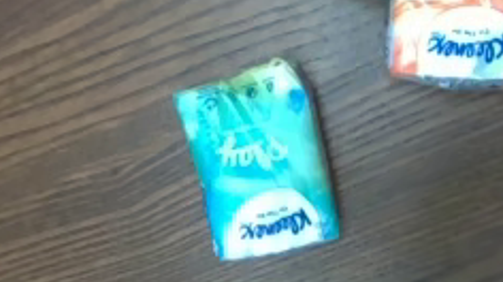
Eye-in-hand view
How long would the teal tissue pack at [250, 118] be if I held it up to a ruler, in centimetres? 7.1 centimetres, roughly.
